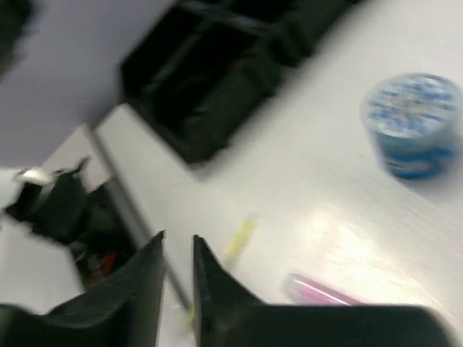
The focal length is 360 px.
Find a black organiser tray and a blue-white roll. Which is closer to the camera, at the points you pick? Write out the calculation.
Black organiser tray: at (208, 63), depth ≈ 50.9 cm
Blue-white roll: at (413, 111), depth ≈ 28.0 cm
Depths: 28.0 < 50.9
Closer: blue-white roll
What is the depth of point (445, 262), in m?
0.284
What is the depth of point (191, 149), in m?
0.442
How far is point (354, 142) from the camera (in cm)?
37.4
